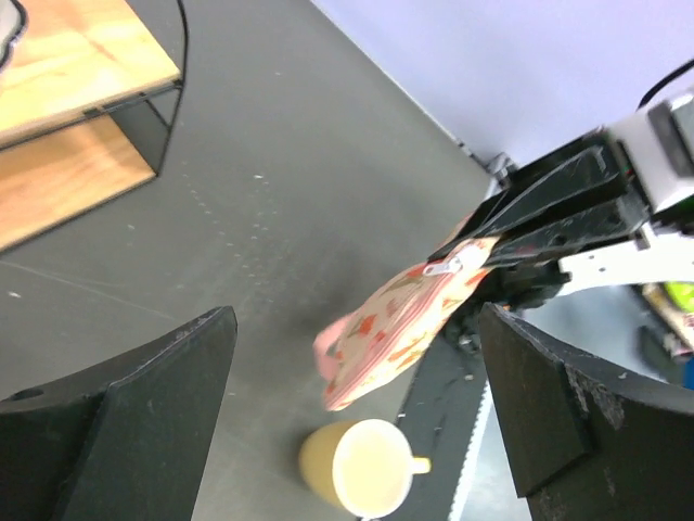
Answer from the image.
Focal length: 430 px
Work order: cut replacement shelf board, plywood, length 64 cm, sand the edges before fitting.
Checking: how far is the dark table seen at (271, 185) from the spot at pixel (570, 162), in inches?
~14.4 inches.
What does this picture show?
A robot arm's black gripper holds a small floral zipped pouch over a grey tabletop, with a yellow mug and a wooden shelf unit nearby.
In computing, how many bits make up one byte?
One byte is made up of eight bits.
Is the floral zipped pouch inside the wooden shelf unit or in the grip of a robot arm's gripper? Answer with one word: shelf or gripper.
Gripper
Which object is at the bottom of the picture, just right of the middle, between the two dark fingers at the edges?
A yellow mug
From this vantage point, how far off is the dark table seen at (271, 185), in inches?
~20.9 inches.
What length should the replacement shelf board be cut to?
64 cm
